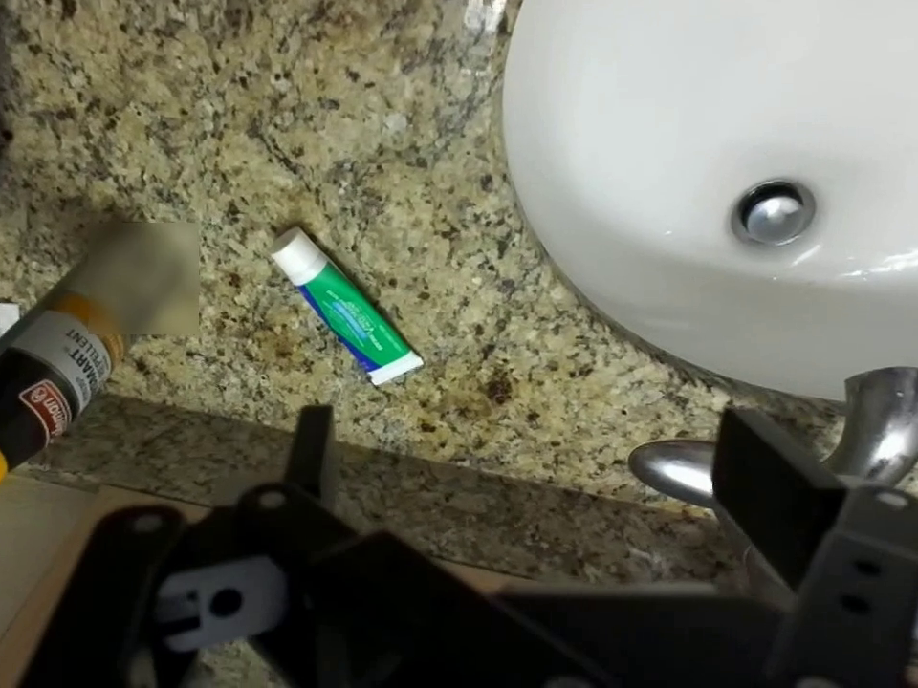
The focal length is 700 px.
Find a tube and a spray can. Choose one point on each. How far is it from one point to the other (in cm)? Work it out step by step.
Tube: at (387, 359), depth ≈ 43.4 cm
Spray can: at (39, 376), depth ≈ 31.1 cm
Offset across the image ≈ 15.2 cm
Depth offset = 43.4 - 31.1 = 12.3 cm
Total distance = sqrt(offset across the image^2 + depth offset^2) = sqrt(15.2^2 + 12.3^2) = 19.6 cm
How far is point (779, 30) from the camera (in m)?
0.297
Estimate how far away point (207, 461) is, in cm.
47.1
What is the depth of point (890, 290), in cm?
35.8
